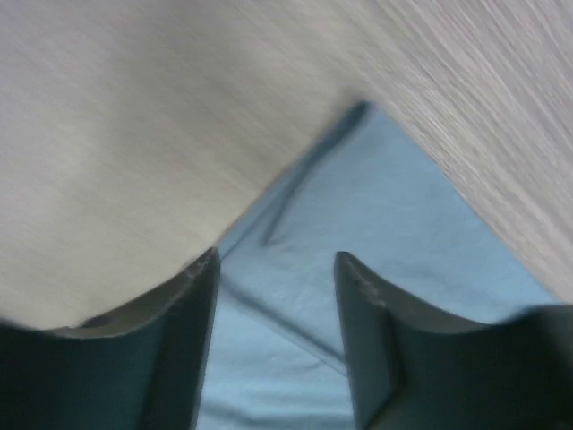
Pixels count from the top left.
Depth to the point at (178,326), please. about 0.090 m
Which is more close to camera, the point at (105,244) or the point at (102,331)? the point at (102,331)
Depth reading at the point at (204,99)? about 0.180 m
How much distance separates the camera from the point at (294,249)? about 0.213 m
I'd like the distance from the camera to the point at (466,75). about 0.200 m
